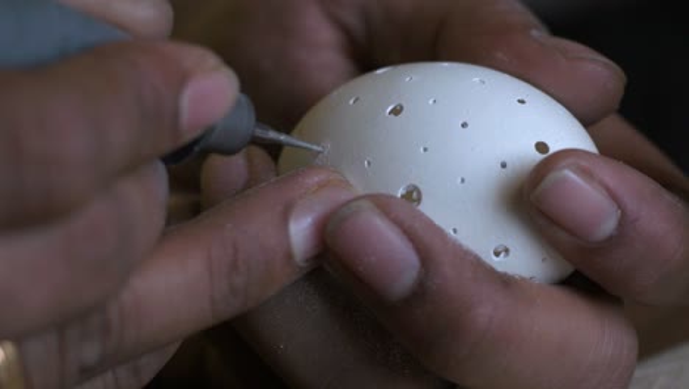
Say the depth of the drill bit. Report lengths in cm.
=> 23.2 centimeters
Say the depth of the white egg @ <448, 151>. Report lengths in cm.
=> 23.2 centimeters
Say the depth of the point at <592, 77>. Report lengths in cm.
=> 27.6 centimeters
Say the depth of the point at <2, 186>. Report lengths in cm.
=> 16.7 centimeters
Say the depth of the point at <156, 49>. Report lengths in cm.
=> 18.2 centimeters
